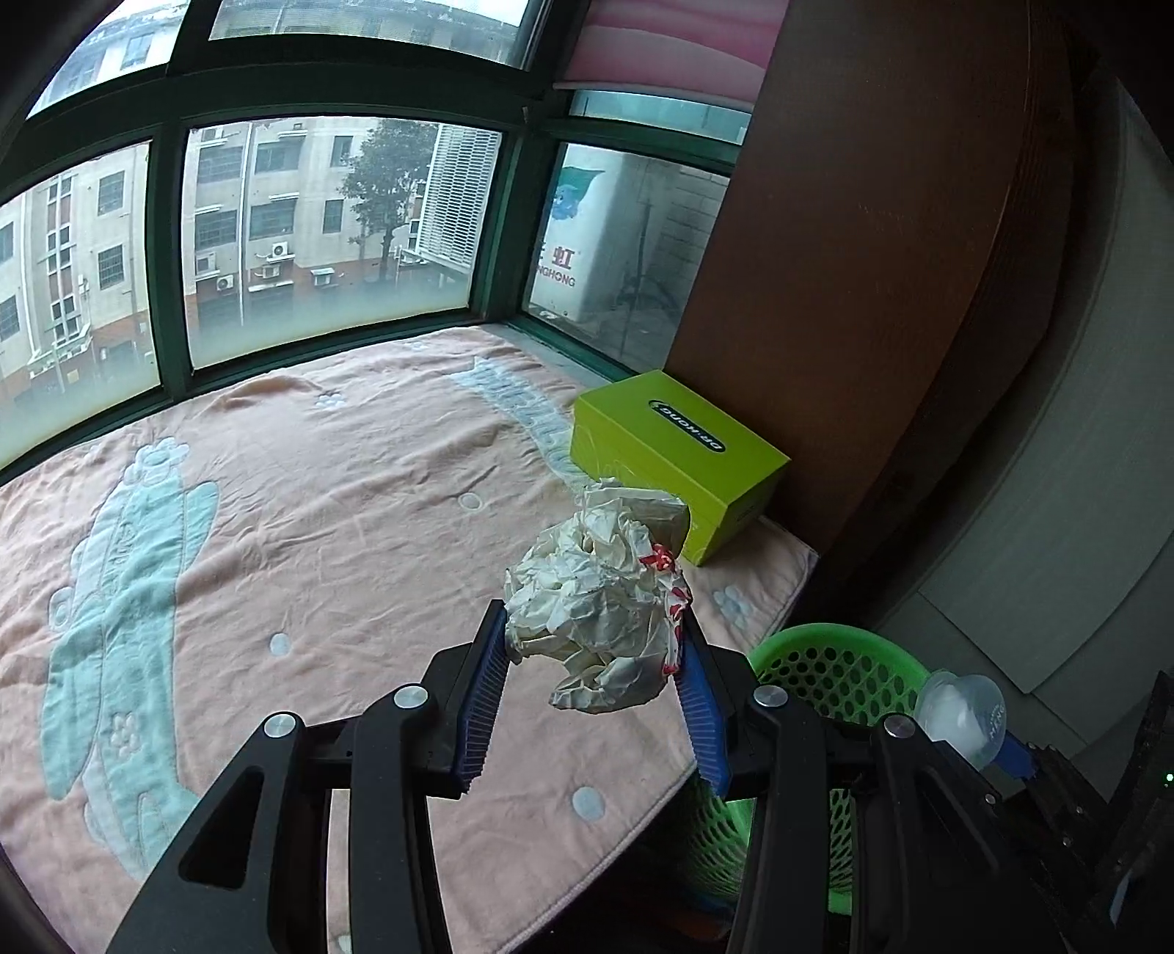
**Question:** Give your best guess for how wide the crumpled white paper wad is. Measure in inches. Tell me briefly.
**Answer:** Close to 2 inches.

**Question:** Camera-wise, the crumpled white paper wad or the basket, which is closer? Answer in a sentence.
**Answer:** It looks like the crumpled white paper wad is nearer.

